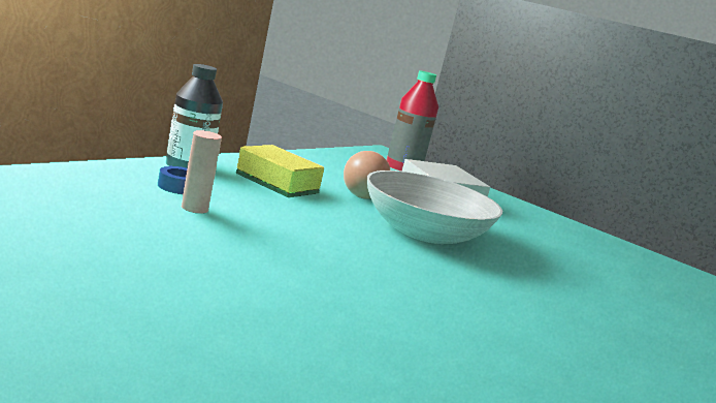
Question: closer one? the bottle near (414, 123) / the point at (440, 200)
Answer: point at (440, 200)

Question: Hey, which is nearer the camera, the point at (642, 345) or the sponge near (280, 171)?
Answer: point at (642, 345)

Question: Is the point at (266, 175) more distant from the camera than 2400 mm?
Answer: no

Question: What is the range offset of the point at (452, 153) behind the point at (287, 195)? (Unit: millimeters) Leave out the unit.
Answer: 551

